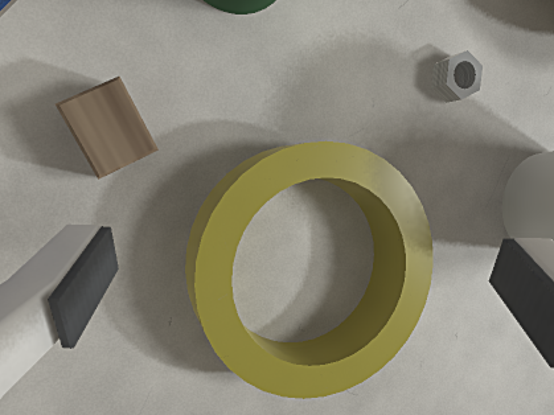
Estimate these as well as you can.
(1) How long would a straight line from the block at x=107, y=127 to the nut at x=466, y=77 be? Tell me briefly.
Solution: The real-world distance between the block at x=107, y=127 and the nut at x=466, y=77 is approximately 16.5 centimetres.
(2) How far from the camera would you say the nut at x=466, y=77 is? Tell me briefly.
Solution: The z-distance from the camera to the nut at x=466, y=77 is 20.6 centimetres.
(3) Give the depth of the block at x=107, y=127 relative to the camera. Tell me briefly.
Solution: The estimated depth of the block at x=107, y=127 from the camera is 13.7 centimetres.
